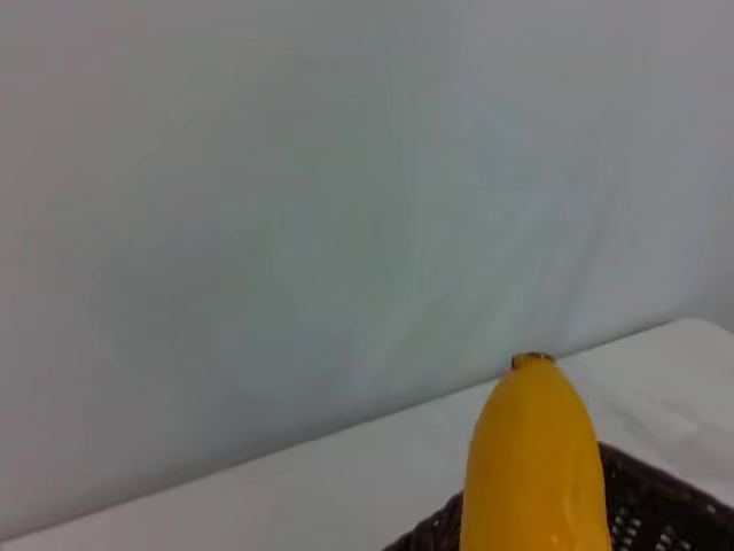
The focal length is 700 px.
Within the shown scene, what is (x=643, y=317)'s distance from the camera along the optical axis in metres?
0.66

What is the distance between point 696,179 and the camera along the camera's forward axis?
1.919 ft

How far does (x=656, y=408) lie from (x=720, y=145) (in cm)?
22.2

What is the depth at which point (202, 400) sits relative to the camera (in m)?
0.41

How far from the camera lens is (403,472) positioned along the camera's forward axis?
45.3 cm

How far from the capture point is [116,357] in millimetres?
359

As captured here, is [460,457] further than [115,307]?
Yes

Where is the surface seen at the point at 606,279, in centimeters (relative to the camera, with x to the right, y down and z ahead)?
(20.6, 0.1, 58.7)

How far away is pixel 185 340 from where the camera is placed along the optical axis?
378mm

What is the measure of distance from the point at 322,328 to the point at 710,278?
17.73 inches

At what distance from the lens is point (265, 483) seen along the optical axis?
42.5 centimetres

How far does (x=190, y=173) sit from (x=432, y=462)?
253 millimetres

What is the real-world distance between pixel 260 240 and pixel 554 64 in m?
0.21

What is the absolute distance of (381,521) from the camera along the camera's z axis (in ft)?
1.36

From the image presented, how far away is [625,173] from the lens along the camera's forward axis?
1.731 ft

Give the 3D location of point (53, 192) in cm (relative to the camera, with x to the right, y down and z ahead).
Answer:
(-13.1, -3.7, 30.2)

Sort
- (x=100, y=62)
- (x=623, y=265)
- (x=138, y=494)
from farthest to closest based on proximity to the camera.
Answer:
(x=623, y=265), (x=138, y=494), (x=100, y=62)

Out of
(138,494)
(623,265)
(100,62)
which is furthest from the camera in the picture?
(623,265)

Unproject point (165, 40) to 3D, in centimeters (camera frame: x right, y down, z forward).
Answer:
(-8.2, -10.1, 29.9)

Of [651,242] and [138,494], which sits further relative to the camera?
[651,242]

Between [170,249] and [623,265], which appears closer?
[170,249]

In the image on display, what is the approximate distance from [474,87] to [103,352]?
9.88 inches

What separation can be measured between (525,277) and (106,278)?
0.31 meters
